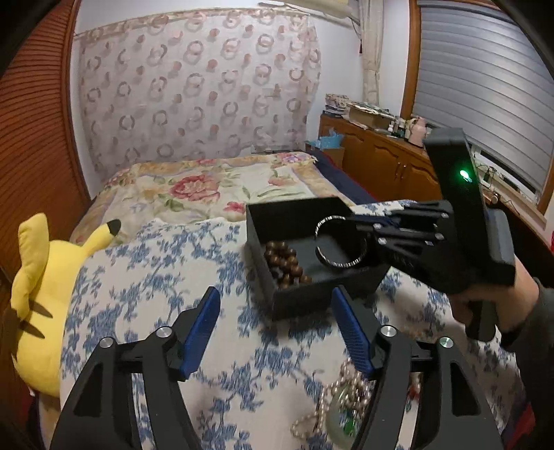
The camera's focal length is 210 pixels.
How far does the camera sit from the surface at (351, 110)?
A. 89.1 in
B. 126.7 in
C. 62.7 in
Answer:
C
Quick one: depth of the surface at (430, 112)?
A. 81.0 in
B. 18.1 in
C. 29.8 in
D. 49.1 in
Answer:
D
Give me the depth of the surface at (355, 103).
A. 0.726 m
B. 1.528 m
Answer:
B
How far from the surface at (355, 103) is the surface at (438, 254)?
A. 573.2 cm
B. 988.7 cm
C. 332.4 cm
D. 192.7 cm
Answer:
D
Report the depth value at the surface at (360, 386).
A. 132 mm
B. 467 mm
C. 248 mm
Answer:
A
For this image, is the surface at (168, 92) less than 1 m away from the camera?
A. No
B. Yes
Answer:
A
